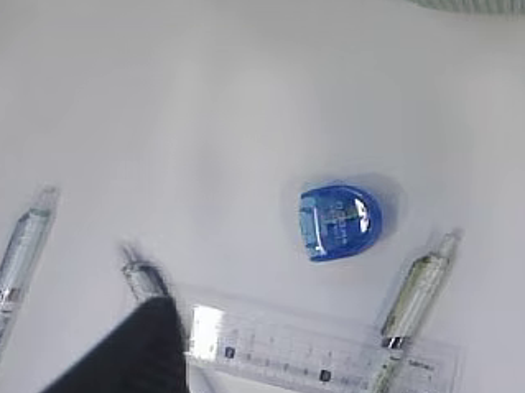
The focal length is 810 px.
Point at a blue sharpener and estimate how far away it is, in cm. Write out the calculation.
Pixel: (339, 221)
Endpoints: (300, 222), (385, 222)
Size in the image = 385 - 300 = 85 px
Actual size ~ 4.3 cm
Distance = focal length * actual size / size in the image = 810 * 4.3 / 85 = 41.0 cm
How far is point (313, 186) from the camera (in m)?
0.421
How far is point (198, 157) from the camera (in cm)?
43.4
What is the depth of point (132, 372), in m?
0.096
